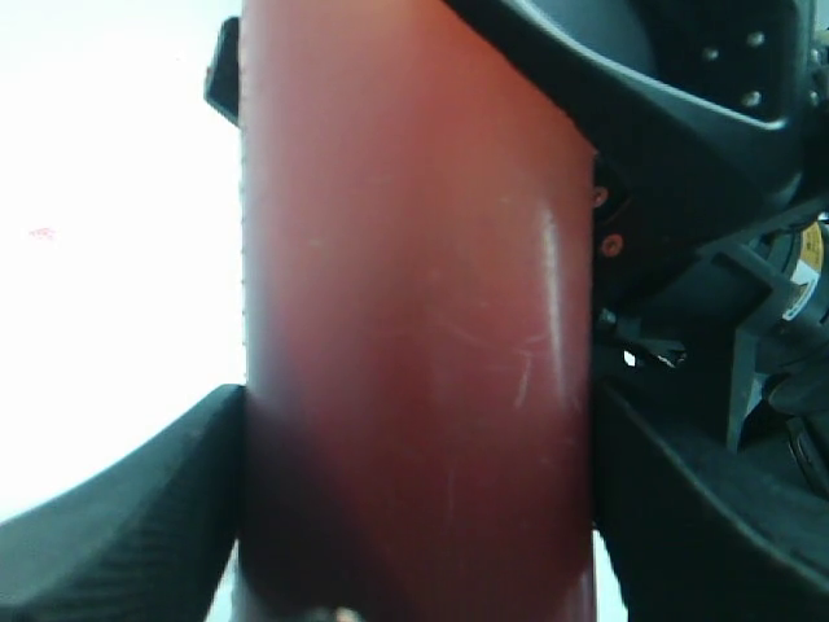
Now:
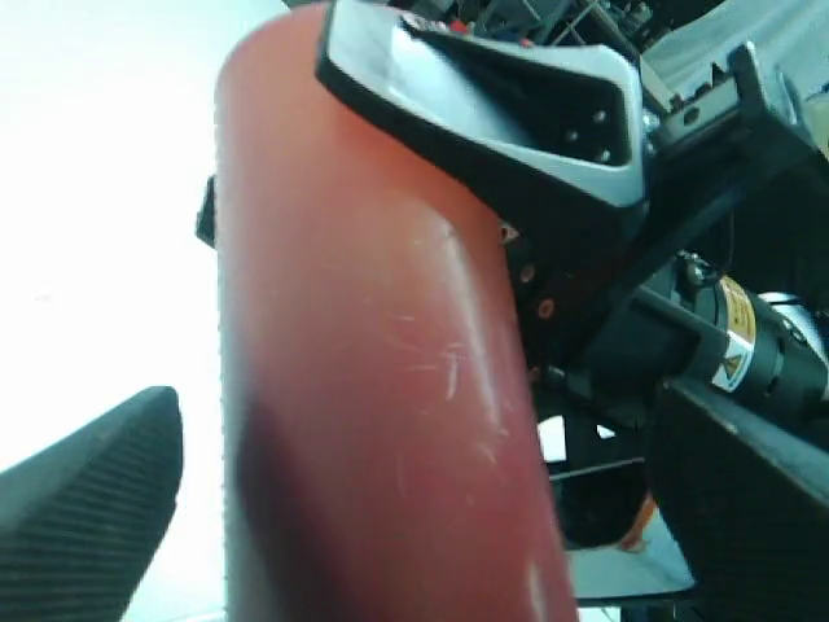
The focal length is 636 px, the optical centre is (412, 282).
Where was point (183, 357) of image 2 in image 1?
[178, 279]
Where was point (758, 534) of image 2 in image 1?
on the gripper
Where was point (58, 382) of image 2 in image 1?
[49, 304]
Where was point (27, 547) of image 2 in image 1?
on the gripper
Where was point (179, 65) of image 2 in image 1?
out of view
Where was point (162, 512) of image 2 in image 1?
on the gripper
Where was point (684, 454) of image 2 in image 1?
on the gripper
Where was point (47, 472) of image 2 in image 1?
on the gripper
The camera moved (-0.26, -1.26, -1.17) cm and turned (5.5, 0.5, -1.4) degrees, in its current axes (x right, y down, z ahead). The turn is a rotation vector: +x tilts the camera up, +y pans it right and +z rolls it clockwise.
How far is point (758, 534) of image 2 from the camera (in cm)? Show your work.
Match in image 1: it moves with the camera, so can't triangulate
Depth by eye ≈ 8.1 cm
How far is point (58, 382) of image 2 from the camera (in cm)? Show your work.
Match in image 1: (49, 304)
Lens distortion: small
Without the rotation = (49, 304) rotated by (-5.5, -0.5, 1.4) degrees = (38, 357)
Disparity in y = 357 - 382 = -25 px
Pixels from centre = 357 - 282 = 75 px
Depth = (focal length × move down - pixels from centre × move ahead) / disparity = (636 × (-1.26) - 75 × (-1.17)) / (-25) = (-801.36 - (-87.75)) / (-25) = -713.61 / (-25) = 28.5 cm
